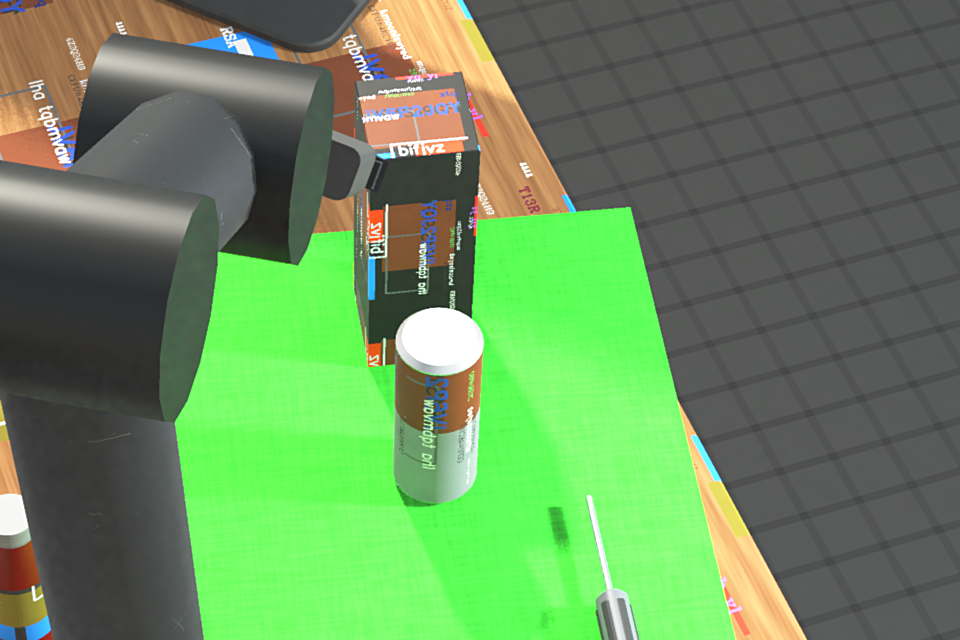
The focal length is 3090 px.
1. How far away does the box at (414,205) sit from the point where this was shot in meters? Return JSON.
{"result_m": 1.91}
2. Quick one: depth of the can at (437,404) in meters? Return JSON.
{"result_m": 1.87}
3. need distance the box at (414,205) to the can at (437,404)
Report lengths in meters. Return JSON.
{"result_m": 0.13}
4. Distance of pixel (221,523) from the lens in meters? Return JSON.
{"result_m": 1.93}
